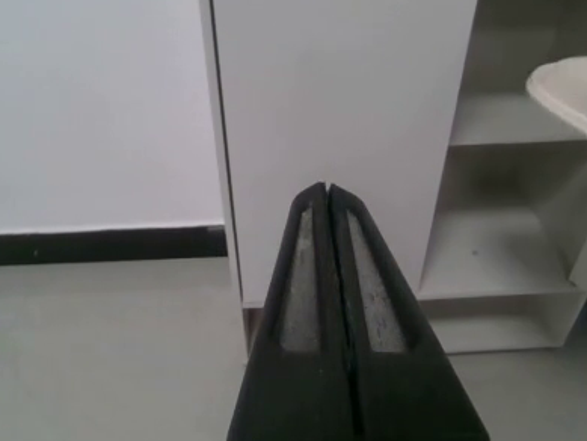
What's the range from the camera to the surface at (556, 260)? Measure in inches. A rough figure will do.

Maybe 27 inches.

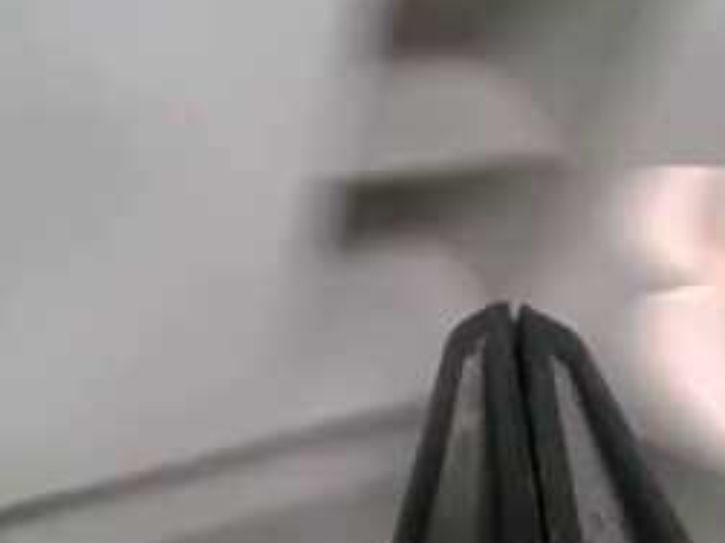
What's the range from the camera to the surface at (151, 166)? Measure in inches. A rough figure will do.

Maybe 18 inches.

